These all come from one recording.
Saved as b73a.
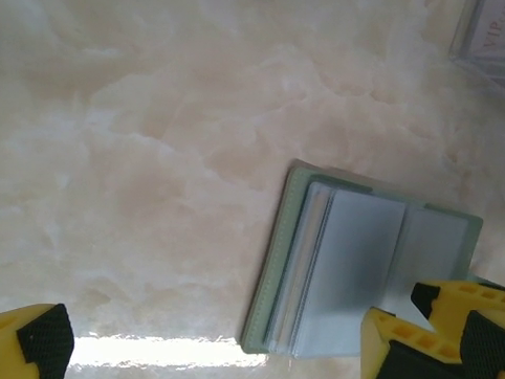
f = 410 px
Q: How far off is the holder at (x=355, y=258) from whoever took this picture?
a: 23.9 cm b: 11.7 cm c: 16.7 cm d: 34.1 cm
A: a: 23.9 cm
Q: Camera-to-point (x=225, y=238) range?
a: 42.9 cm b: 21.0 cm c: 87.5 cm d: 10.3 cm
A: b: 21.0 cm
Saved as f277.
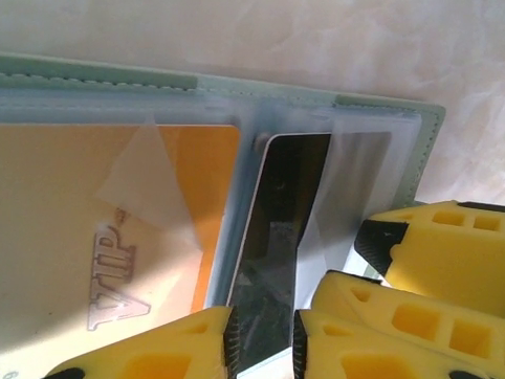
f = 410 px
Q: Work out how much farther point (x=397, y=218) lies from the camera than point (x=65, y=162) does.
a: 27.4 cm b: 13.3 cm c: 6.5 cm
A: c: 6.5 cm
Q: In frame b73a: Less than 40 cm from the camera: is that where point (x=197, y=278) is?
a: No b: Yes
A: b: Yes
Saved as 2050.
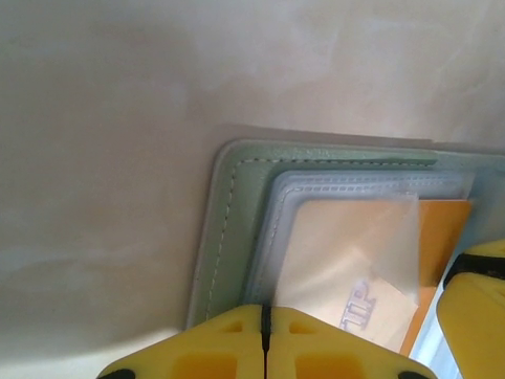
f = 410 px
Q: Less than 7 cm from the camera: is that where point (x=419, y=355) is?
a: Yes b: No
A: b: No
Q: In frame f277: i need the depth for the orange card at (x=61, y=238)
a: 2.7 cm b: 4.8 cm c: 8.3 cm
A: c: 8.3 cm
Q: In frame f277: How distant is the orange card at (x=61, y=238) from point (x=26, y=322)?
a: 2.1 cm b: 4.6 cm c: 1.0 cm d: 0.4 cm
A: a: 2.1 cm
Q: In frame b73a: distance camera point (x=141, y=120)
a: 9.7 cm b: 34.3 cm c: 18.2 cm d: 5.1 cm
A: c: 18.2 cm
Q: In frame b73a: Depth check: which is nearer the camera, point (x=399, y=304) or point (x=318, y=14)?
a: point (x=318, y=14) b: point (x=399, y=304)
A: a: point (x=318, y=14)
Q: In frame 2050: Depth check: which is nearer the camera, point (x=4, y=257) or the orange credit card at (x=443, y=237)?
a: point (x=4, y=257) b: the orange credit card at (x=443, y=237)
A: a: point (x=4, y=257)
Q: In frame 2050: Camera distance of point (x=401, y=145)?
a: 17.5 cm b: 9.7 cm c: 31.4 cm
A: b: 9.7 cm
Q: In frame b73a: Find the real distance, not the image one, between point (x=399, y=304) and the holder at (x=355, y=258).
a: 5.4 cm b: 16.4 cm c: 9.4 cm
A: a: 5.4 cm
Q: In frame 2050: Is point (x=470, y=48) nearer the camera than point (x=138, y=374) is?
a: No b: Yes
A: a: No
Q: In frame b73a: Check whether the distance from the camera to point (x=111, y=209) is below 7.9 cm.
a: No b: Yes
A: a: No
